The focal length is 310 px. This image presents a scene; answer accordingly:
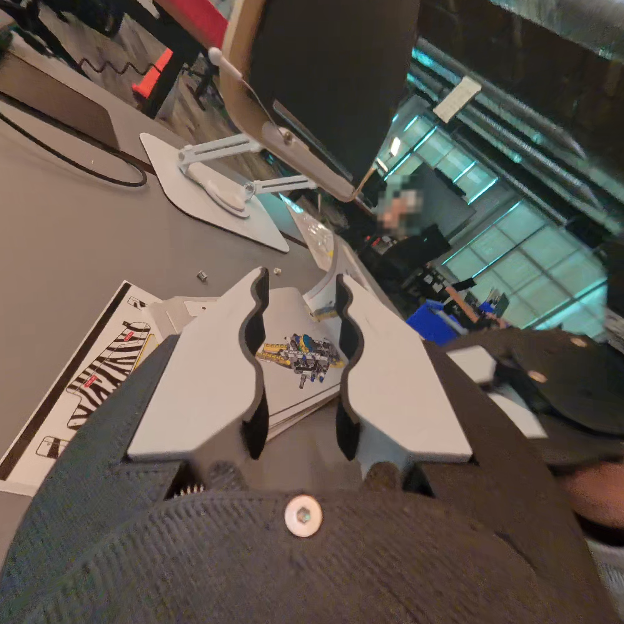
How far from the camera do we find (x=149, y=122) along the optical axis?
45.3 centimetres

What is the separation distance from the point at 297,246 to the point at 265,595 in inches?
22.20

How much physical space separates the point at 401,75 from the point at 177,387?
543 millimetres

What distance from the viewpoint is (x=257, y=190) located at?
20.47 inches

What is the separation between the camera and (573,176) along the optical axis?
4.50 m

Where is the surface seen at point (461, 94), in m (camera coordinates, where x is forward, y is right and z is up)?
(2.509, 1.215, 1.789)

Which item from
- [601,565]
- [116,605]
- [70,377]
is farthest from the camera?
[601,565]

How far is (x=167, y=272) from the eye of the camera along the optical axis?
0.27 m

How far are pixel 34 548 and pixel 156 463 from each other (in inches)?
0.77

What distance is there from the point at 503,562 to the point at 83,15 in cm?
245.3

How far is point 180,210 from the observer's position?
353 millimetres

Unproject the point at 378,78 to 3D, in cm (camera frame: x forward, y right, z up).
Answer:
(39.9, 8.6, 30.7)

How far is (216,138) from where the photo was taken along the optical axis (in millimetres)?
3325

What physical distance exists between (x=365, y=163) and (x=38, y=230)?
418mm

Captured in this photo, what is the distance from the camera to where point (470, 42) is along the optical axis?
176.81 inches

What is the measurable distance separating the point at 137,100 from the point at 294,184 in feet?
8.67

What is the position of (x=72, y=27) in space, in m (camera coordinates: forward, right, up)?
(2.300, -1.853, 2.194)

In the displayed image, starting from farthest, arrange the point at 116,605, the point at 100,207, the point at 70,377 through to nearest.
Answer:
the point at 100,207
the point at 70,377
the point at 116,605

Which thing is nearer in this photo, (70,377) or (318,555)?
(318,555)

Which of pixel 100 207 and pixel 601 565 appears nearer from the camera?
pixel 601 565

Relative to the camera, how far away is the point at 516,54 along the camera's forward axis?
3.96 meters

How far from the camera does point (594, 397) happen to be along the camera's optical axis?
16.5 centimetres

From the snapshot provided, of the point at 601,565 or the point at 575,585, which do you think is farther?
the point at 601,565
